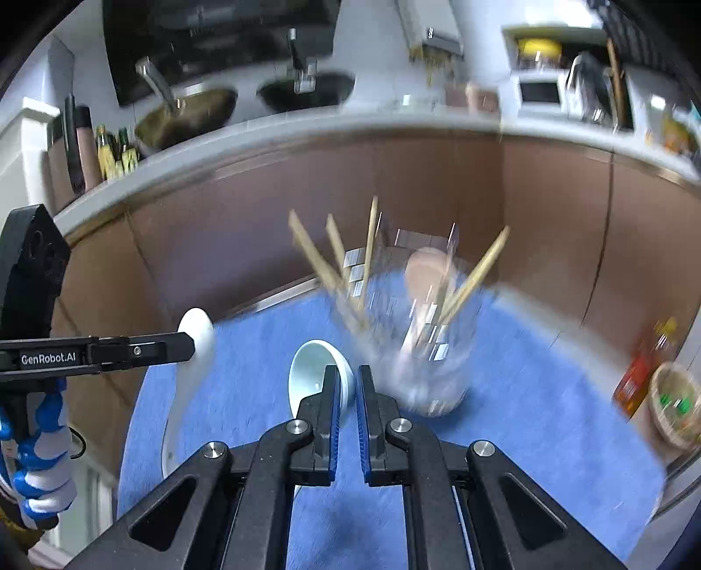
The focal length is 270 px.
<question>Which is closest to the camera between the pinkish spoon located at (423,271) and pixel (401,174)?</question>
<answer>pinkish spoon located at (423,271)</answer>
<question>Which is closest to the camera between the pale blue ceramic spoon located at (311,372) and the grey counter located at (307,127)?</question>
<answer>pale blue ceramic spoon</answer>
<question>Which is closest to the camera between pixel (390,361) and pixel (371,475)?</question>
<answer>pixel (371,475)</answer>
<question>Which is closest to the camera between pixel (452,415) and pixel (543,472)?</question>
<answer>pixel (543,472)</answer>
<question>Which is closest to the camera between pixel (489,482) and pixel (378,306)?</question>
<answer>pixel (489,482)</answer>
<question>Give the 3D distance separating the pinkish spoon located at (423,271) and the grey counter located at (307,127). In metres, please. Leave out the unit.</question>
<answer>0.43</answer>
